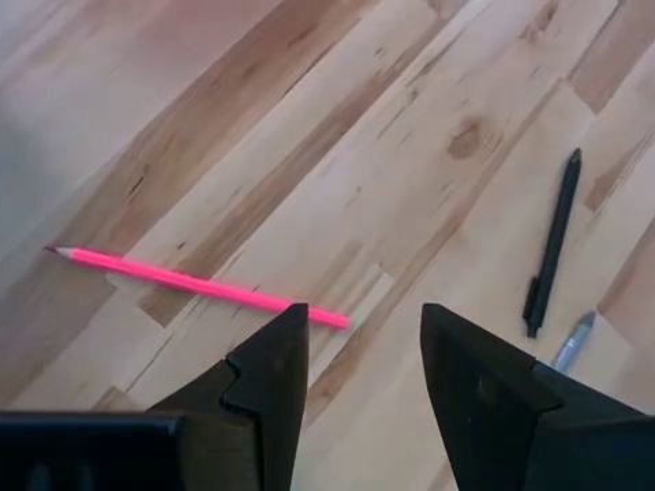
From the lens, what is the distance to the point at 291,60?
0.940 feet

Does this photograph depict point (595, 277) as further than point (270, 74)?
Yes

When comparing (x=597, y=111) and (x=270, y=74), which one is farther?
(x=597, y=111)

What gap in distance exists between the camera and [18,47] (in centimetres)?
24.8

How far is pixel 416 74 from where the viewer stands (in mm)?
307

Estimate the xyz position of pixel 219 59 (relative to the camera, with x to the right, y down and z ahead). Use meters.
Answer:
(-0.067, -0.116, 0.275)

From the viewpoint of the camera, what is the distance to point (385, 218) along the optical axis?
292 millimetres

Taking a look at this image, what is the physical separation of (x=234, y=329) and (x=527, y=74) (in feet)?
0.920

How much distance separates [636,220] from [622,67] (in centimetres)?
12.5

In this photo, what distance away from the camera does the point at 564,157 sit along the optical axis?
1.084ft

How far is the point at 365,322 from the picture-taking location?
28.2 centimetres

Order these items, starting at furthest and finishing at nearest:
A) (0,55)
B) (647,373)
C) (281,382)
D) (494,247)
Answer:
(647,373) → (494,247) → (0,55) → (281,382)

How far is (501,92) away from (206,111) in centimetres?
21.0

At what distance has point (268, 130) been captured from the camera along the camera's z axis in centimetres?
27.8

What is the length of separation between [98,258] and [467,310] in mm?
231

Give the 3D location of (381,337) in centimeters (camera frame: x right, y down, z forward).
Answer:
(3.5, 5.9, 28.4)

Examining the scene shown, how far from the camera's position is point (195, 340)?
0.257 meters
